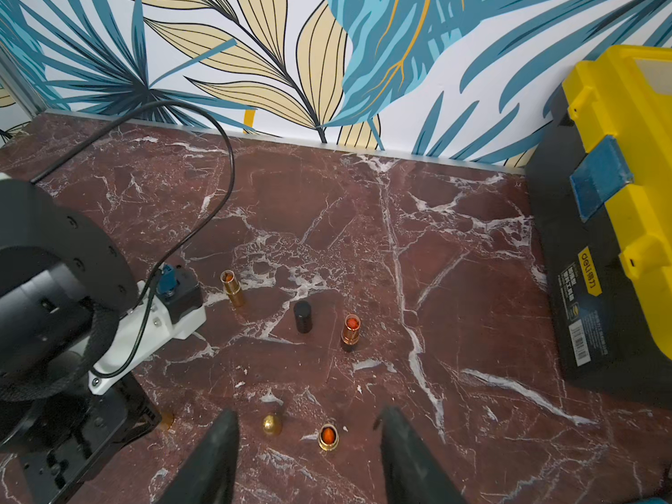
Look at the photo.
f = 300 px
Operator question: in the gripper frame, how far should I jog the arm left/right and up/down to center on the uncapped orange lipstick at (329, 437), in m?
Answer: 0.018 m right / 0.170 m down
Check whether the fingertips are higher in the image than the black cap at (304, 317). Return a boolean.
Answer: false
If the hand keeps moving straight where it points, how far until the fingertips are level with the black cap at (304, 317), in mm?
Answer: 210 mm
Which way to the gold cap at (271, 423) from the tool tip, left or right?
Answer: left
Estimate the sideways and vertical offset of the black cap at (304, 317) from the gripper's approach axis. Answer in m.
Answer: 0.006 m left / 0.126 m down
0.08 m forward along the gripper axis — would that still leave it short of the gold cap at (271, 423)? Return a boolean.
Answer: true
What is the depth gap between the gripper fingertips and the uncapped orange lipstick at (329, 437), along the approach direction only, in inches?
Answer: 4.3 in
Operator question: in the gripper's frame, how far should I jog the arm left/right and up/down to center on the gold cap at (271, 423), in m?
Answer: 0.036 m left / 0.181 m down
